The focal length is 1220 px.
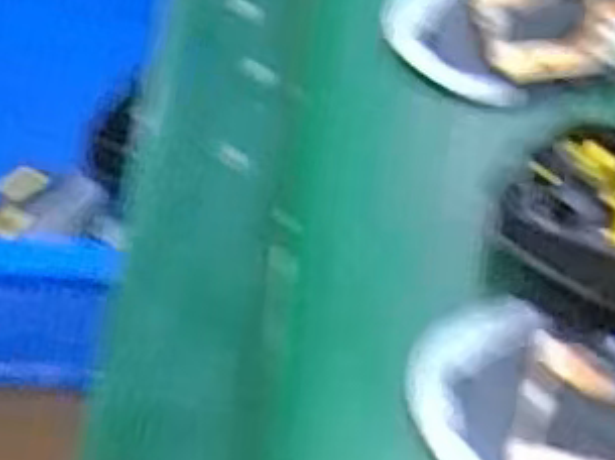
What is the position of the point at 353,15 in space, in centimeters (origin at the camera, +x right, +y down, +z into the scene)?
(1.7, -7.8, 44.4)

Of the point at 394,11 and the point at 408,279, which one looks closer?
the point at 408,279

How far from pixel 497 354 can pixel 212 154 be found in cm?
11.9

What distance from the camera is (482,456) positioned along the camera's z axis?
338mm

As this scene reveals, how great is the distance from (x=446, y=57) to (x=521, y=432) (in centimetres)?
14.7

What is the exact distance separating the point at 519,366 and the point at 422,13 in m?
0.147

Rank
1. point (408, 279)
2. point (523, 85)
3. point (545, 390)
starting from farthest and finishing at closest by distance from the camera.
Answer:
1. point (523, 85)
2. point (408, 279)
3. point (545, 390)

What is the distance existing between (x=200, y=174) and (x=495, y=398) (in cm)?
12.6

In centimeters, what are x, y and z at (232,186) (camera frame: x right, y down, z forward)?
(-2.4, -1.4, 40.3)

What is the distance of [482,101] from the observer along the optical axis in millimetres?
416

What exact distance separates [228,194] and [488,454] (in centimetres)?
12.3

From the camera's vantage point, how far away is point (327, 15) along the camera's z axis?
446 mm

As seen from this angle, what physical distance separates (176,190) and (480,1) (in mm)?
129

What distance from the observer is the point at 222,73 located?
42.7cm

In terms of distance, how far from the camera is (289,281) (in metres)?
0.380

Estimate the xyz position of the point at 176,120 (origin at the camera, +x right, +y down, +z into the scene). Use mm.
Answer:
(-44, -37, 419)

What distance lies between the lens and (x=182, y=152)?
413 mm

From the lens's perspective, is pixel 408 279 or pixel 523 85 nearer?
pixel 408 279

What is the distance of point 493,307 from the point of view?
1.205 feet

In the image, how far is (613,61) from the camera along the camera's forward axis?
417mm

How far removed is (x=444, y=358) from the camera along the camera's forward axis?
1.173 ft

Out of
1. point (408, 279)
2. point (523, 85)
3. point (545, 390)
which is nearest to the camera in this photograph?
point (545, 390)

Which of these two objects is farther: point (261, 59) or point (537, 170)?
point (261, 59)
